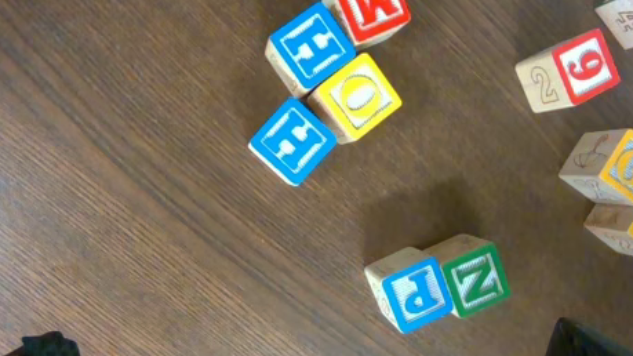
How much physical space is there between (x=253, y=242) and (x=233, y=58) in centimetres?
9.5

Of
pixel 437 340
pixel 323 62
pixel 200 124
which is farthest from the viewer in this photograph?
pixel 437 340

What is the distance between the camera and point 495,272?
8.79 inches

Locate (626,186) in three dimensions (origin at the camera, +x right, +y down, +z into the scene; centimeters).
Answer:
(15.9, 0.5, 23.5)

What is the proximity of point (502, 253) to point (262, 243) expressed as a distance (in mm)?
137

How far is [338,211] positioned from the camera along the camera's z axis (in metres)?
0.240

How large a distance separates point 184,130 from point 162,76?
29 millimetres

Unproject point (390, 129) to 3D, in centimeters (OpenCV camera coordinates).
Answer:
(4.0, -2.6, 24.5)

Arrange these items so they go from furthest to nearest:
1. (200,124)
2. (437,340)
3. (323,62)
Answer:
(437,340)
(200,124)
(323,62)

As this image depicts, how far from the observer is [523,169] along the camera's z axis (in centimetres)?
25.9

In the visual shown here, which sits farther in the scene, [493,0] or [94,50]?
[493,0]

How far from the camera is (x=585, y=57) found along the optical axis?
0.230 metres

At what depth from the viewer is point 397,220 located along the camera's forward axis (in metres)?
0.246

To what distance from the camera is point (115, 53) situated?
0.220 m

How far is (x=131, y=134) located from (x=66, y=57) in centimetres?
4.8

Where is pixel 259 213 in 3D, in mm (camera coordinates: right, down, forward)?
(-30, 19, 233)

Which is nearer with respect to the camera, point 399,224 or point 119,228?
point 119,228

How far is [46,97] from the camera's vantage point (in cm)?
21.4

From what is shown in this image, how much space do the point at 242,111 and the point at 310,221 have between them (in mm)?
68

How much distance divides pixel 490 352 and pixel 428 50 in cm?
17.4

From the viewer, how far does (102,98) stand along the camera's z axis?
0.219 meters

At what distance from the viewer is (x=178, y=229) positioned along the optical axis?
226 millimetres
